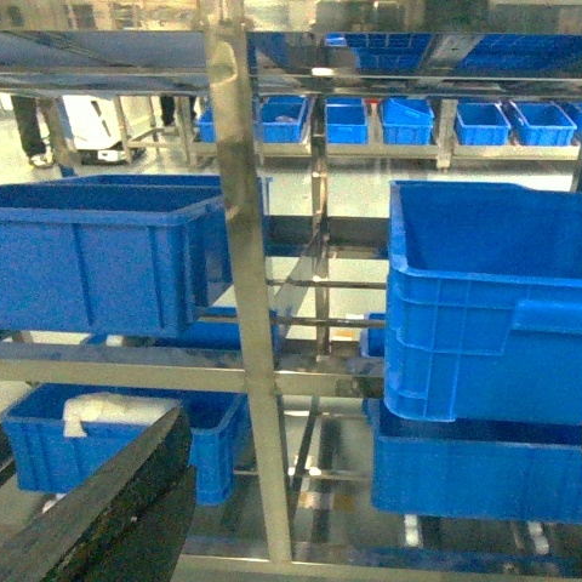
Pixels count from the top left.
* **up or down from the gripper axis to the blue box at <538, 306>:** down
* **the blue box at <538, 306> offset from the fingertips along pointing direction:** 0.284 meters
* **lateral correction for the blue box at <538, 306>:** right
